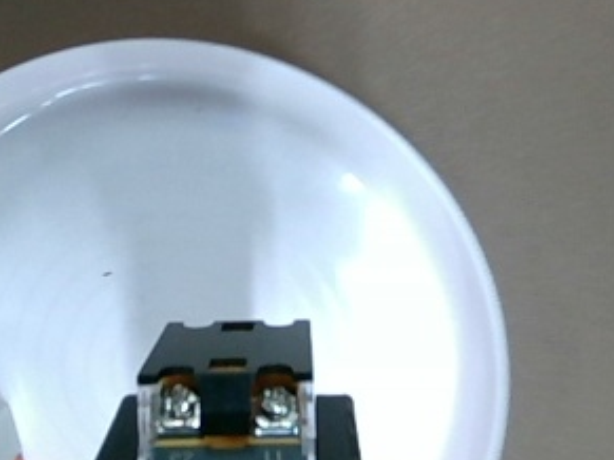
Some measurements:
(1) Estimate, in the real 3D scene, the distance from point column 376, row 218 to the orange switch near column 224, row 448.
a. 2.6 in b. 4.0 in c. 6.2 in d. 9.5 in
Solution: b
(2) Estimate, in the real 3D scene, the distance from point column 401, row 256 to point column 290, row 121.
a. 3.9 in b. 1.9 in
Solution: b
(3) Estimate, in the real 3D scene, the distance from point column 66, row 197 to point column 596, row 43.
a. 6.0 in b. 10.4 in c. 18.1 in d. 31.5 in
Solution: a
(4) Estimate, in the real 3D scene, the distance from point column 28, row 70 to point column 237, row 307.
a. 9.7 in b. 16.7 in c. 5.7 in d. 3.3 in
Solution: d
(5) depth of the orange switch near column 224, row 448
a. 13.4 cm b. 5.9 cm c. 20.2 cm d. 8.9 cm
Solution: a
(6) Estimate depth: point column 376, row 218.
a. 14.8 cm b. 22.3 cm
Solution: b
